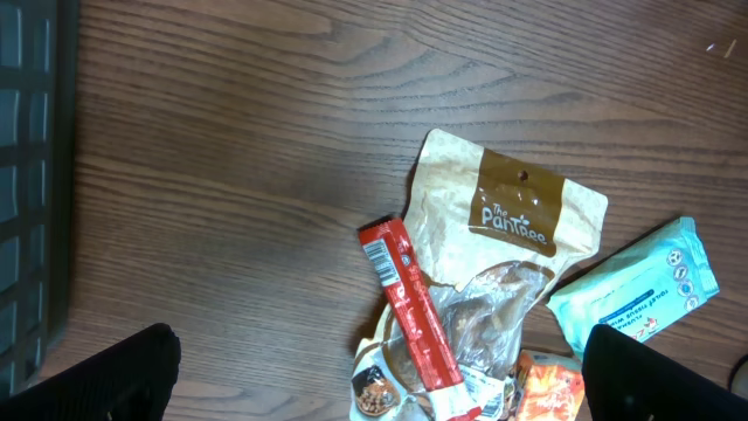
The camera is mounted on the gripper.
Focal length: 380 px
- After the red stick pack at pixel <386, 240> and the teal pack at pixel <652, 282> trade places, the red stick pack at pixel <386, 240> ends up on which side of where it started in the image, left or right?
- Right.
- If the red stick pack at pixel <386, 240> and the teal pack at pixel <652, 282> were accidentally swapped, on which side of the red stick pack at pixel <386, 240> would the teal pack at pixel <652, 282> then be, right or left?
- Left.
